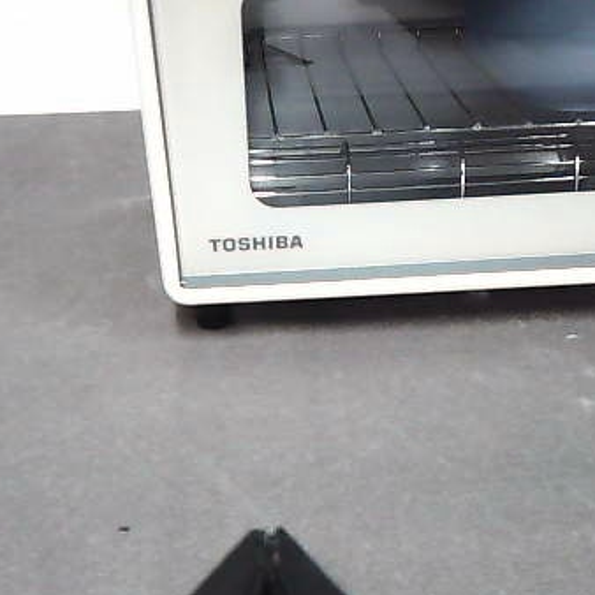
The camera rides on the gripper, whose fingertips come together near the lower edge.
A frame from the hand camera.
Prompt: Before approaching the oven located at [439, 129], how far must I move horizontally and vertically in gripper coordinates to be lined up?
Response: Right 70 mm, up 58 mm.

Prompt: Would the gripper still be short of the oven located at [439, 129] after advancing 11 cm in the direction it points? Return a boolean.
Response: True

